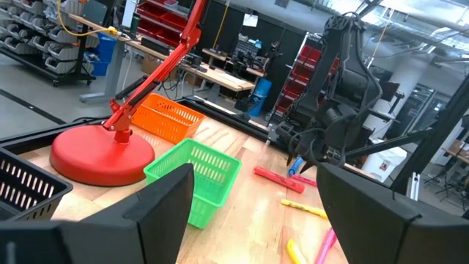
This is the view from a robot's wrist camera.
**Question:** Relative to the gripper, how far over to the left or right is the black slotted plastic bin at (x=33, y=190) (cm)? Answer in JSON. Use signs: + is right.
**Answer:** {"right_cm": -22.6}

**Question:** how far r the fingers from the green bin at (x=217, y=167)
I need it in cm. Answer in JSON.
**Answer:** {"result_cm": 33.7}

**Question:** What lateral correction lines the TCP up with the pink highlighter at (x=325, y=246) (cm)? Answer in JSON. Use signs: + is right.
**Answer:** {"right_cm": 13.7}

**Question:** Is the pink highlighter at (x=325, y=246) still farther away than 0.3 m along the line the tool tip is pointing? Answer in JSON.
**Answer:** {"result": false}

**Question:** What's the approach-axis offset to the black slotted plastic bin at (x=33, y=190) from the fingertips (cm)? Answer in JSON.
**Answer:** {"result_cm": 11.6}

